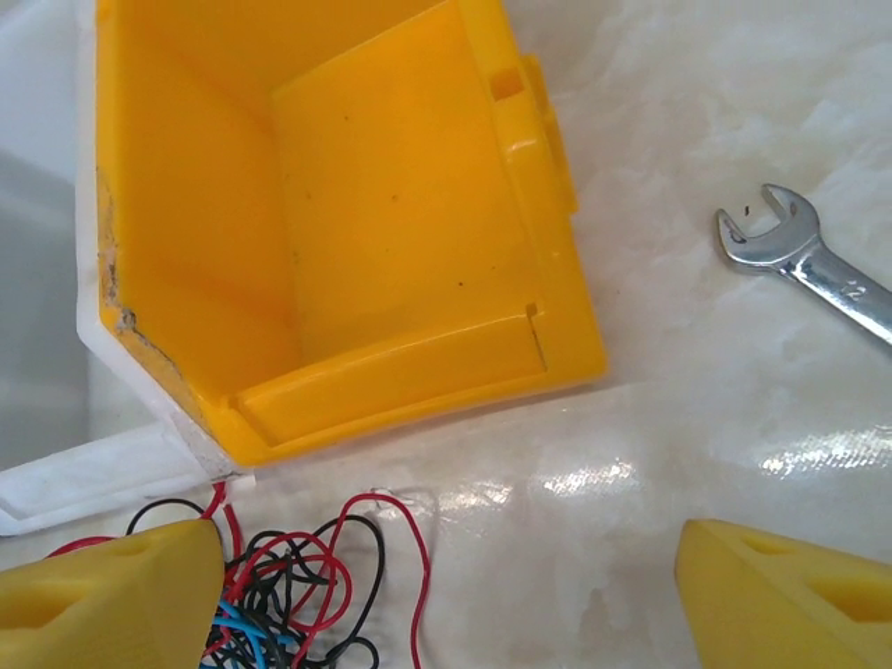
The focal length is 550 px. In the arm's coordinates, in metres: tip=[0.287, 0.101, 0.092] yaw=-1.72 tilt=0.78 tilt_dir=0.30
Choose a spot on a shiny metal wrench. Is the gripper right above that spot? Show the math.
Shiny metal wrench: pixel (790, 251)
Going straight down, the gripper lands at: (555, 514)
Offset right in the image ≈ 0.072 m
Offset up in the image ≈ 0.073 m
Image right, in the arm's axes = (cos(yaw), sin(yaw)) = (cos(-1.72), sin(-1.72)) = (-0.149, -0.989)
Image up, in the arm's axes = (-sin(yaw), cos(yaw)) = (0.989, -0.149)
Move = offset right × image right + offset up × image up = 0.072 × (-0.149, -0.989) + 0.073 × (0.989, -0.149) = (0.061, -0.082) m
Target = tip + move = (0.287, 0.101) + (0.061, -0.082) = (0.348, 0.019) m
Distance to move = √(0.061² + (-0.082)²) = 0.102 m
Lined up (within 0.02 m)? 0.102 ≥ 0.02, so no
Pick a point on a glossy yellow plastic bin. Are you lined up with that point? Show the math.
Glossy yellow plastic bin: pixel (339, 258)
Going straight down, the gripper lands at: (555, 514)
Offset right in the image ≈ -0.077 m
Offset up in the image ≈ 0.094 m
Image right, in the arm's axes = (cos(yaw), sin(yaw)) = (cos(-1.72), sin(-1.72)) = (-0.149, -0.989)
Image up, in the arm's axes = (-sin(yaw), cos(yaw)) = (0.989, -0.149)
Move = offset right × image right + offset up × image up = -0.077 × (-0.149, -0.989) + 0.094 × (0.989, -0.149) = (0.104, 0.062) m
Target = tip + move = (0.287, 0.101) + (0.104, 0.062) = (0.391, 0.163) m
Distance to move = √(0.104² + 0.062²) = 0.121 m
Lined up (within 0.02 m)? 0.121 ≥ 0.02, so no
